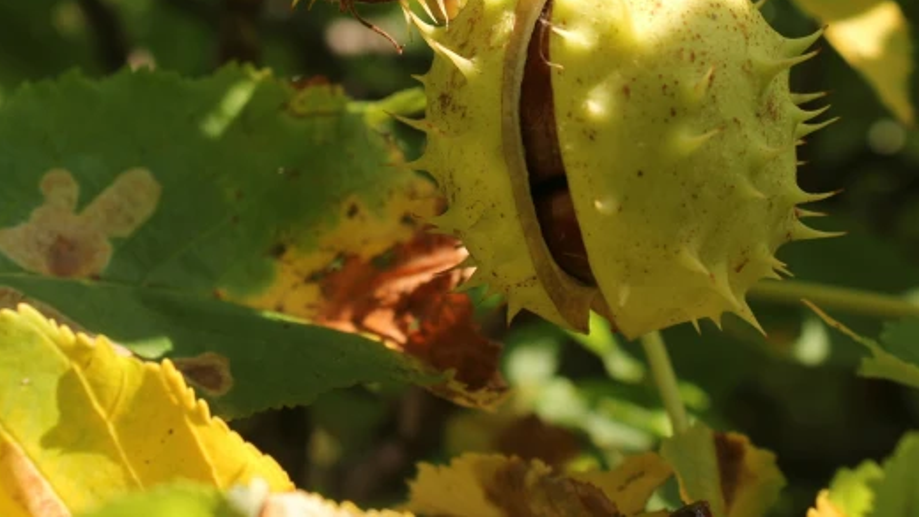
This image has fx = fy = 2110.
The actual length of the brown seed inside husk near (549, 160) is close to 36 mm.
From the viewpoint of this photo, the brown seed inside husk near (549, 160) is 284 mm away.
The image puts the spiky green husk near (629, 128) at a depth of 275 mm.
